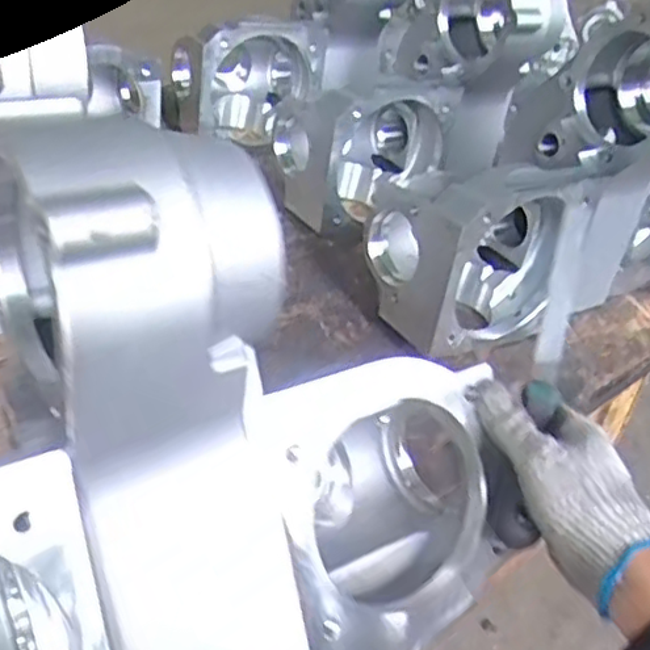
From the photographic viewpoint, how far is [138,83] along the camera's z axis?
3.352 feet

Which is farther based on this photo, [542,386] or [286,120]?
[286,120]

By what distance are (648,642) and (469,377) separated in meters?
0.175

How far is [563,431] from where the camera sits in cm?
47.9

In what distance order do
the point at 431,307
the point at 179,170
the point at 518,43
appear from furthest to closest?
the point at 518,43
the point at 431,307
the point at 179,170

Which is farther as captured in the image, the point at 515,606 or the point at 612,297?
the point at 515,606

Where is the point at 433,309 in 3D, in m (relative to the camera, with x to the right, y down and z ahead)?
(0.106, -0.015, 0.767)

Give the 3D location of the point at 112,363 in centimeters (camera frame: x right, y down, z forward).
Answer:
(-8.9, 1.6, 32.3)

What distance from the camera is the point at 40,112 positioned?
34.4cm

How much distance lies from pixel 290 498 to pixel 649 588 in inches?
7.61

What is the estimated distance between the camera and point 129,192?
31.2 centimetres

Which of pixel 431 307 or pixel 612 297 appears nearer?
pixel 431 307

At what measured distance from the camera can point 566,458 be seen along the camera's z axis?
44.5cm

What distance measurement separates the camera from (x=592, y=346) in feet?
2.807

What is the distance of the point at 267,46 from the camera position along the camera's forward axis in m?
1.222

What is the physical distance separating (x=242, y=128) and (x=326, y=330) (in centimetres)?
50.6

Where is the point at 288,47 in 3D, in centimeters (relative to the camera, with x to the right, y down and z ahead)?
(-5.5, -40.8, 116.1)

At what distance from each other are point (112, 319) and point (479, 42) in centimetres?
84.3

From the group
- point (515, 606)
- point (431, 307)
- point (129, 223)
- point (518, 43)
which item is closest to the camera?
point (129, 223)

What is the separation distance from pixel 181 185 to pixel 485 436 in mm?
257

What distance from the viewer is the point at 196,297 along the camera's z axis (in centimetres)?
33.2

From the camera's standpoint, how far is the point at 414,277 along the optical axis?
0.782 meters

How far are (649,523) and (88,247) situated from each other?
1.077 feet
